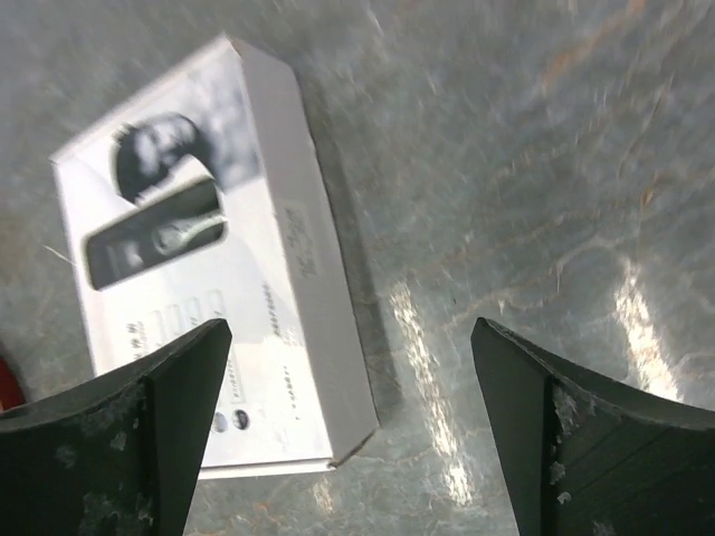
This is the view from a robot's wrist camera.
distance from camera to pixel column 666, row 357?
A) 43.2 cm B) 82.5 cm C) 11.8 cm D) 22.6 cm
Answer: D)
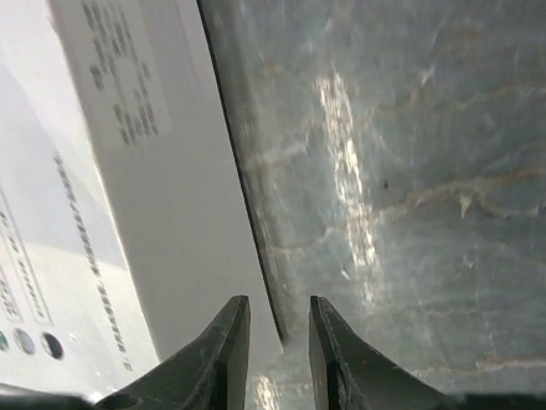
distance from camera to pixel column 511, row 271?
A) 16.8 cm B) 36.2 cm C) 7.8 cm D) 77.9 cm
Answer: A)
